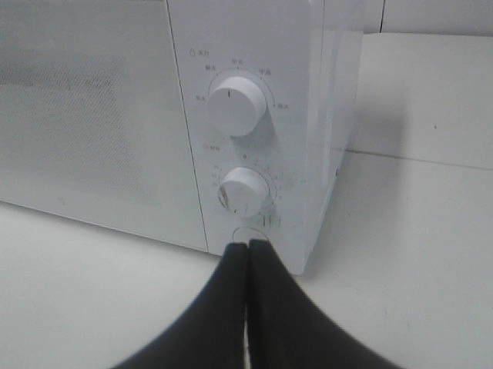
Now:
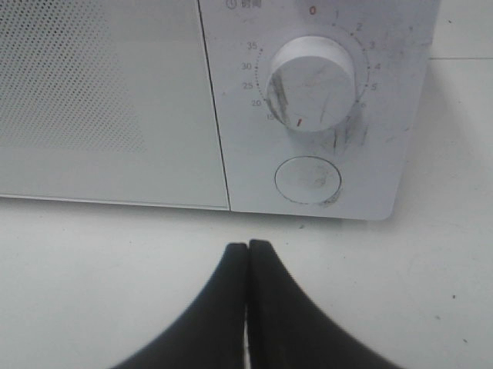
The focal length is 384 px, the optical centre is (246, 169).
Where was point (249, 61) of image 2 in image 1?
[215, 173]
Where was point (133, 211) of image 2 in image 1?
[153, 241]
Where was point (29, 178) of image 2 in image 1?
[95, 211]
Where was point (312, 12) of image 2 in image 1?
[244, 157]
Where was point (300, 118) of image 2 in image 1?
[236, 209]
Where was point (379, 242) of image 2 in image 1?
hidden
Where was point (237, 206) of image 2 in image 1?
[212, 250]
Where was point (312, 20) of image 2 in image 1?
[245, 161]
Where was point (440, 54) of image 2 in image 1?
[414, 153]
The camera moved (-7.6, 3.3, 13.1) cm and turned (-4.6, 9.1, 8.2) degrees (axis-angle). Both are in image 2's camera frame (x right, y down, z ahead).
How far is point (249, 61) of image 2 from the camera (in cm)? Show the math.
Match in image 1: (215, 173)
Lens distortion: small
Corrected for the turn = (215, 173) rotated by (4.6, -9.1, -8.2) degrees = (151, 151)
Disparity in x = 151 - 249 = -98 px
Pixels from centre = 151 - 246 = -95 px
Depth = (focal length * move right - pixels from centre * move ahead) / disparity = (384 * (-7.6) - (-95) * 13.1) / (-98) = (-2918.4 - (-1244.5)) / (-98) = -1673.9 / (-98) = 17.1 cm
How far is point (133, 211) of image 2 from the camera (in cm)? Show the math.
Match in image 1: (153, 241)
Lens distortion: small
Corrected for the turn = (153, 241) rotated by (4.6, -9.1, -8.2) degrees = (97, 230)
Disparity in x = 97 - 133 = -36 px
Pixels from centre = 97 - 246 = -149 px
Depth = (focal length * move right - pixels from centre * move ahead) / disparity = (384 * (-7.6) - (-149) * 13.1) / (-36) = (-2918.4 - (-1951.9)) / (-36) = -966.5 / (-36) = 26.8 cm
